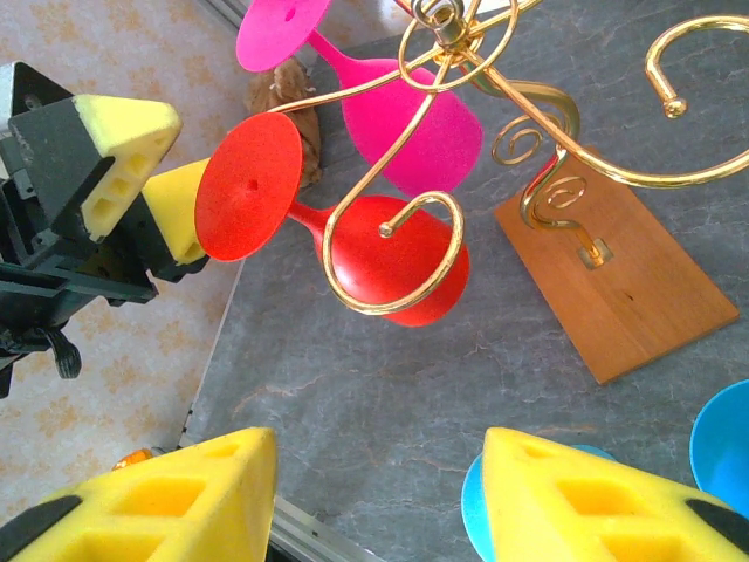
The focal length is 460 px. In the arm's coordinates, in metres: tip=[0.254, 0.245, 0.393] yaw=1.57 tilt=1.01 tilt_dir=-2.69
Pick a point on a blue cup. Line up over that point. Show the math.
Blue cup: at (719, 445)
Where the gripper would land: (641, 469)
Error right in the picture: about 0.058 m
Error up in the picture: about 0.010 m
Picture right, in the arm's axes = (cos(yaw), sin(yaw)) = (cos(1.57), sin(1.57)) = (0.001, 1.000)
Picture up, in the arm's axes = (-sin(yaw), cos(yaw)) = (-1.000, 0.001)
Move = error right * picture right + error up * picture up = 0.058 * (0.001, 1.000) + 0.010 * (-1.000, 0.001) = (-0.010, 0.058) m
Target = tip + move = (0.254, 0.245) + (-0.010, 0.058) = (0.244, 0.303) m
Distance to move = sqrt((-0.010)^2 + 0.058^2) = 0.059 m
Lined up to begin with (within 0.02 m)? 0.059 >= 0.02, so no
